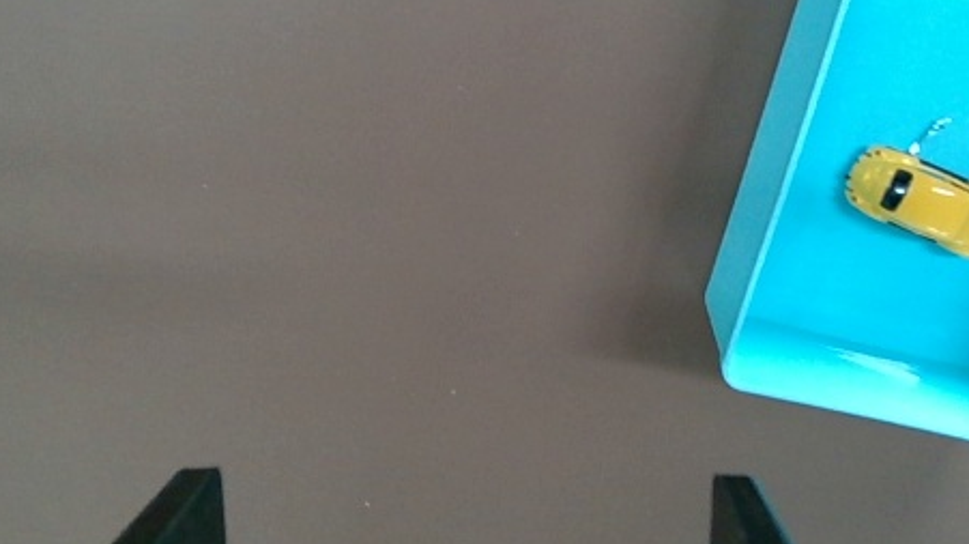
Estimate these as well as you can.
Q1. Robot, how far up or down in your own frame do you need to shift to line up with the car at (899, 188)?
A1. Estimate: 20 millimeters up.

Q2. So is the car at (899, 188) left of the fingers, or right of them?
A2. I'm going with right.

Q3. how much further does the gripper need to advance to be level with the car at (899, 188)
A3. It's 355 millimeters.

